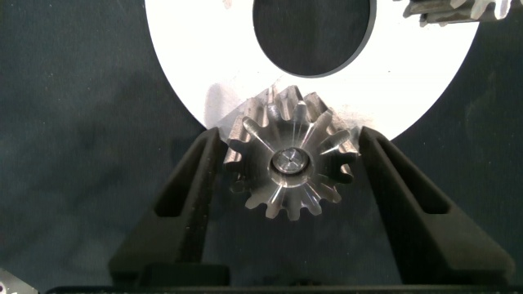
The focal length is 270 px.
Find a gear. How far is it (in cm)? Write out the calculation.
Location: (292, 166)
Endpoints: (268, 216), (315, 94)
Span in pixels = √((315 − 268)² + (216 − 94)²) = 131 px
True span ≈ 5.6 cm
Depth = focal length × true span ÷ span in pixels = 270 × 5.6 ÷ 131 = 11.5 cm
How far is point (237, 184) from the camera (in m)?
0.106
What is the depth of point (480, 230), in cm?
7.2
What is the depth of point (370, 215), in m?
0.155
